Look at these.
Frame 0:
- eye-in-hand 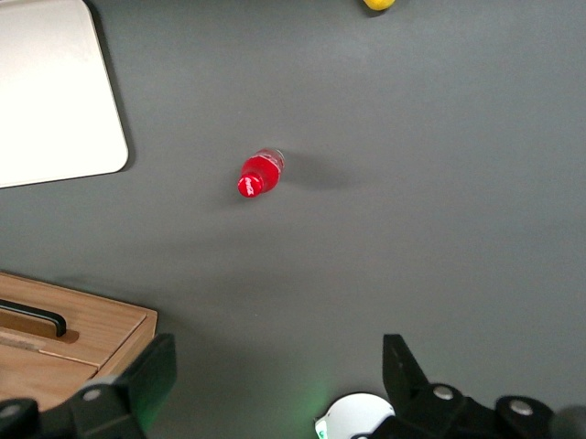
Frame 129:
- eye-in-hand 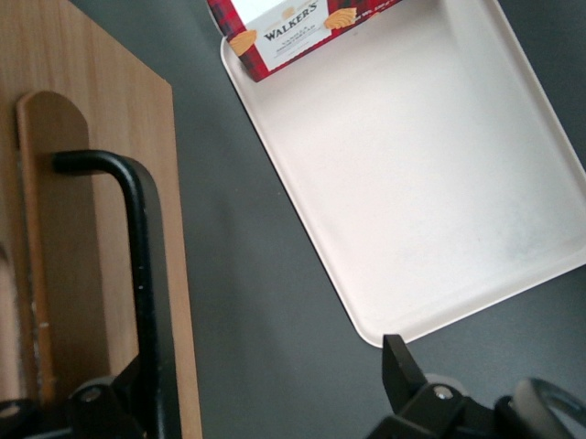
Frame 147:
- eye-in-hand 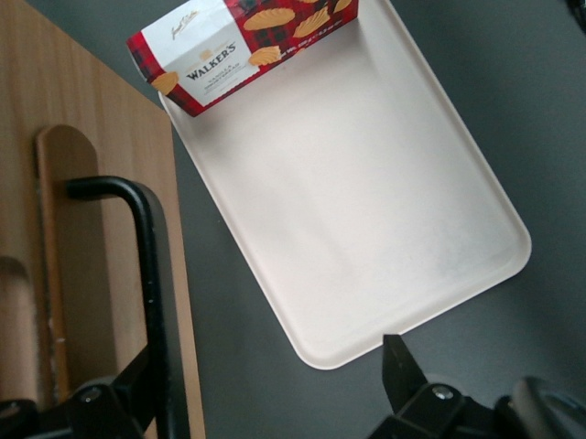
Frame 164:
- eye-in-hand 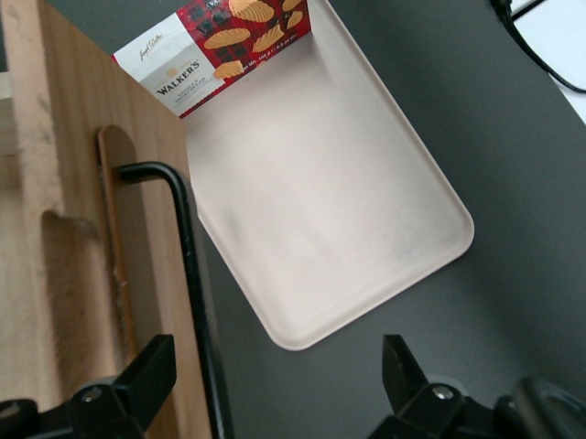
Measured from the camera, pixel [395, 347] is twelve centimetres away.
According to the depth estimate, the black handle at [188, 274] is seventeen centimetres from the camera.
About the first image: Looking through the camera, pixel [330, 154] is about fifty-eight centimetres away.
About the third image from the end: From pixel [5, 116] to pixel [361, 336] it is thirty-five centimetres.
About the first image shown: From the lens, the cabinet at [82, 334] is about fifty-six centimetres away.
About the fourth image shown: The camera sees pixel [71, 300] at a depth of fourteen centimetres.
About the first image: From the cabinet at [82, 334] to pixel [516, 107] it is seventy-eight centimetres.
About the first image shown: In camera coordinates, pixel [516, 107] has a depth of fifty-five centimetres.
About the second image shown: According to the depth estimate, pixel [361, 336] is thirty-eight centimetres from the camera.
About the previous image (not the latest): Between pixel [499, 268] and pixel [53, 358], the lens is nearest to pixel [53, 358].
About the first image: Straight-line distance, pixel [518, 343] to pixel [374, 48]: sixty centimetres.
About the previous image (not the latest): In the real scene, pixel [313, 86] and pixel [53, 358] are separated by thirty-four centimetres, point to point.
